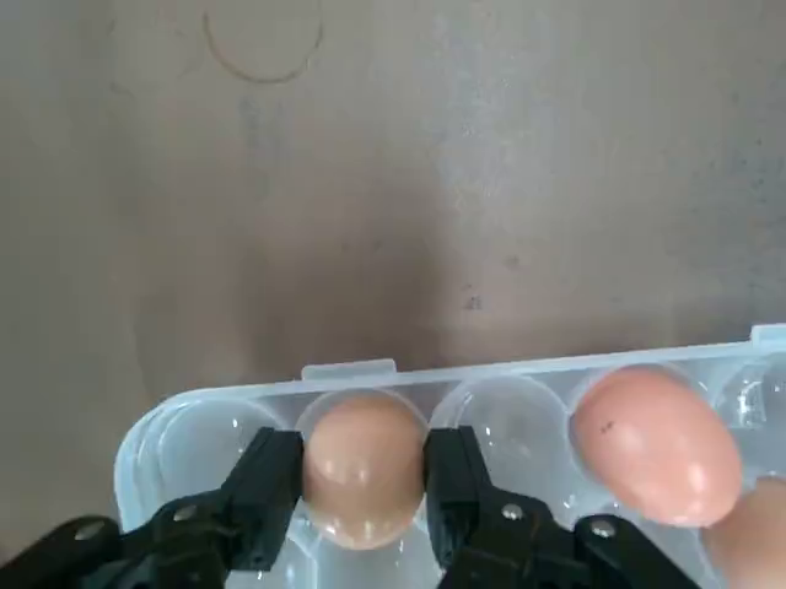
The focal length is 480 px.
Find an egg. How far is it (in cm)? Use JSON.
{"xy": [656, 444], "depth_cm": 14.1}
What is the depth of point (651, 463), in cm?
14.1
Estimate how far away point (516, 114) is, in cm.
17.0
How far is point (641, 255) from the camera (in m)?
0.18
